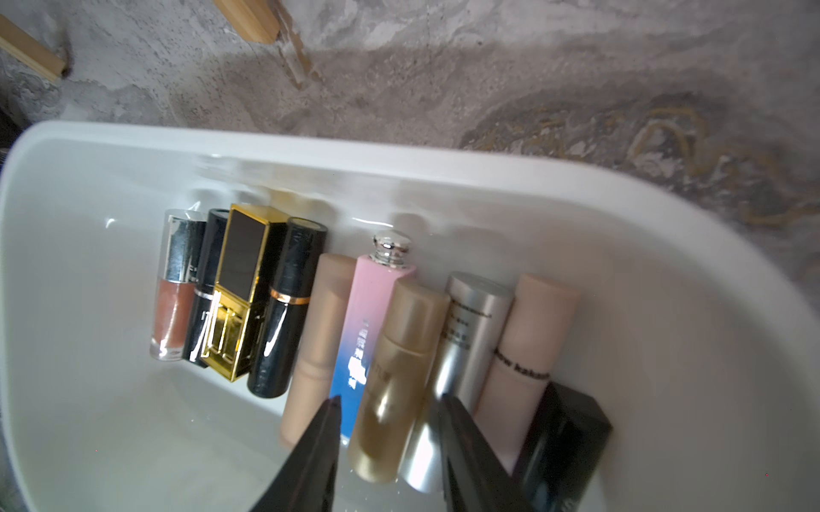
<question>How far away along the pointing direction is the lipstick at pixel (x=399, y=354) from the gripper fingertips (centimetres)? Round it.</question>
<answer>roughly 1 cm</answer>
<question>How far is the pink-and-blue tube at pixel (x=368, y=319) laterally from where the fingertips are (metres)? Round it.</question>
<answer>left by 0.01 m</answer>
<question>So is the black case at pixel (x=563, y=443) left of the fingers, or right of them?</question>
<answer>right</answer>
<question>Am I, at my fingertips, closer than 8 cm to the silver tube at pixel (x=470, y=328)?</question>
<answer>yes</answer>
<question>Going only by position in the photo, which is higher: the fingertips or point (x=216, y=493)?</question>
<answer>the fingertips</answer>
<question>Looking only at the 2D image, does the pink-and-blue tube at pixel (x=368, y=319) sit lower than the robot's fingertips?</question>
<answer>no</answer>
